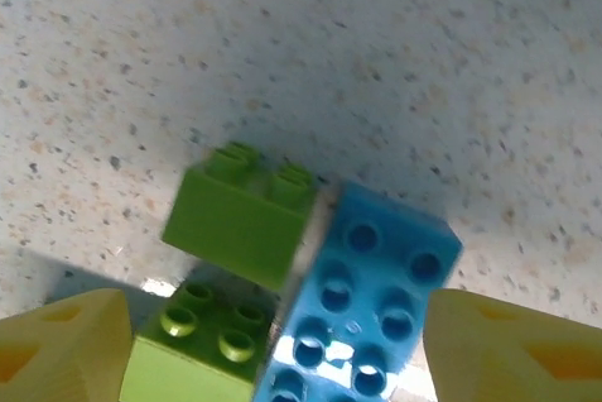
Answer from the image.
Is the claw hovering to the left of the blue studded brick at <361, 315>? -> yes
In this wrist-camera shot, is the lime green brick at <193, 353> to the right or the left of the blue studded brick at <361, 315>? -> left
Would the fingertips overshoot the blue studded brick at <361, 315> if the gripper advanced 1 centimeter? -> no
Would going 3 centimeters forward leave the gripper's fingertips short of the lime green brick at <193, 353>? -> no
